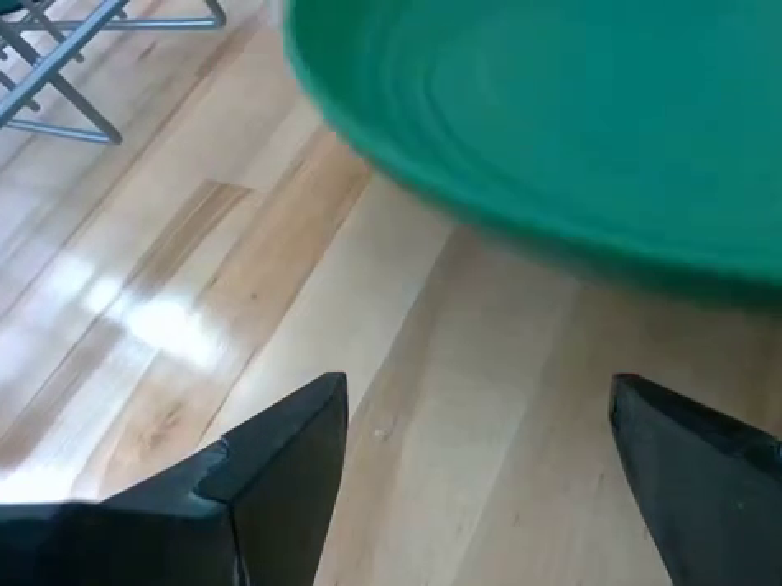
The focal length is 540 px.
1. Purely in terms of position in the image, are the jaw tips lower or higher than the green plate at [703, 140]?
lower
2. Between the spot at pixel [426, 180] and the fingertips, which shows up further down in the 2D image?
the fingertips
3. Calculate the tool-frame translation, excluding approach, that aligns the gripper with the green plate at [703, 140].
right: 7.2 cm; up: 4.6 cm
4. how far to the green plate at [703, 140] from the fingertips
11.2 cm
